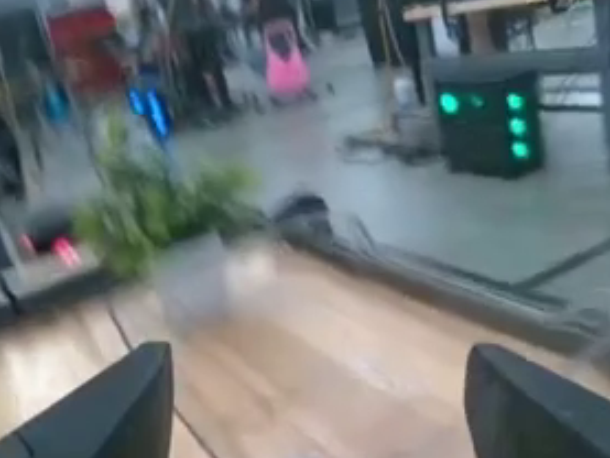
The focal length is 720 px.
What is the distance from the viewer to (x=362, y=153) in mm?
4062

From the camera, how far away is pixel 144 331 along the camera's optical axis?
0.541 m

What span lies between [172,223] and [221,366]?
0.175 m

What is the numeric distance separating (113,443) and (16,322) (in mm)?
575

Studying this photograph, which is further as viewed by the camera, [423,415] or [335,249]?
[335,249]

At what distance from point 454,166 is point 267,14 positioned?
148.9cm

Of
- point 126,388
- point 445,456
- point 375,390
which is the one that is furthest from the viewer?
point 375,390

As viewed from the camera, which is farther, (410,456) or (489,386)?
(410,456)

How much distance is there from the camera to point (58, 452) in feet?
0.228

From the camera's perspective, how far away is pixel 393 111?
173.17 inches

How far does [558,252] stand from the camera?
8.160 ft

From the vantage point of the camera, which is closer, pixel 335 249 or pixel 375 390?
pixel 375 390

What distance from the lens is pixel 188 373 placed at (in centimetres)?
46.9

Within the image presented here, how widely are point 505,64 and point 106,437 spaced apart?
3.549 meters

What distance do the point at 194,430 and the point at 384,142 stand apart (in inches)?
148.49

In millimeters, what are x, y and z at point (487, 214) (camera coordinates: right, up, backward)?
(729, 55, -2932)

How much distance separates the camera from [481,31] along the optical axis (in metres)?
3.747

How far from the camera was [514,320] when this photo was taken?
1.507ft

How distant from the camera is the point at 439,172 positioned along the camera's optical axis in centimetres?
351.5

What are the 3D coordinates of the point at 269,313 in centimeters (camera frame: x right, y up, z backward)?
(-2.7, -6.3, -53.2)

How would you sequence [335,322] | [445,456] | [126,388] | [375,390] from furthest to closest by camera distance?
[335,322] → [375,390] → [445,456] → [126,388]

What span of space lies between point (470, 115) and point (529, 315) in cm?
319.7

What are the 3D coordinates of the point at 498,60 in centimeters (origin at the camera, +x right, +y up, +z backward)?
(89.4, 78.0, -342.3)
